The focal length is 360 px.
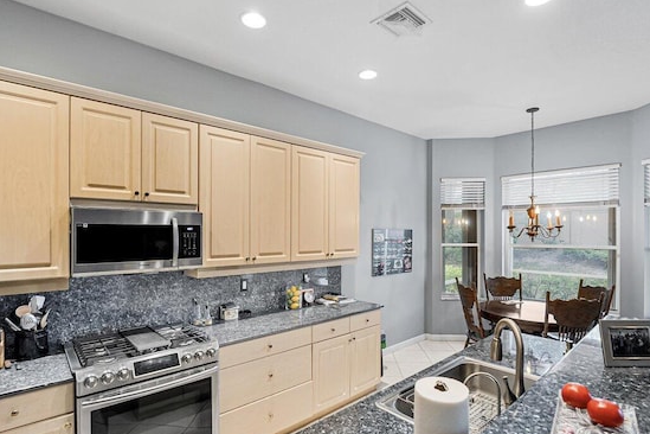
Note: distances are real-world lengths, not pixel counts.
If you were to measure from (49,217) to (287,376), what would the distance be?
1.95 metres

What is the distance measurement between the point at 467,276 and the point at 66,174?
4999 millimetres

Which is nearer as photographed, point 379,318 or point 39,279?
point 39,279

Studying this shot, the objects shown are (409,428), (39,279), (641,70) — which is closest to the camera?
(409,428)

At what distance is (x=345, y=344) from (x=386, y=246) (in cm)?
173

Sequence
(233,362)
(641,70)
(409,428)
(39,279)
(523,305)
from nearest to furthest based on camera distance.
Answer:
(409,428) → (39,279) → (233,362) → (641,70) → (523,305)

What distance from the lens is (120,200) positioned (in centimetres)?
241

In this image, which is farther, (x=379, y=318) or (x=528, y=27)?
(x=379, y=318)

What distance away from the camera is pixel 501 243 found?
5232mm

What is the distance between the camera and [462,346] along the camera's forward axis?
4.98 metres

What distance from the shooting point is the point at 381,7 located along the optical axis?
7.37 feet

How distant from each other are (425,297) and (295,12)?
169 inches

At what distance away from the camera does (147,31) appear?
260 cm

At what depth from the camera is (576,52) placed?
2732 millimetres

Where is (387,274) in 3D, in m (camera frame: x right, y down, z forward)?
(0.84, 0.76, 4.76)

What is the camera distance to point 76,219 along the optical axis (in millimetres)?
2190

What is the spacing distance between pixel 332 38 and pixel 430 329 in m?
4.28

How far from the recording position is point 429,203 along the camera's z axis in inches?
212

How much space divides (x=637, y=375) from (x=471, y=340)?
316 cm

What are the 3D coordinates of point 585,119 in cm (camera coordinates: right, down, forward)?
(329, -123, 441)

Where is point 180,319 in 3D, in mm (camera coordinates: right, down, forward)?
(-1140, 811, 2927)

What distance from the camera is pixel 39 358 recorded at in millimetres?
2201
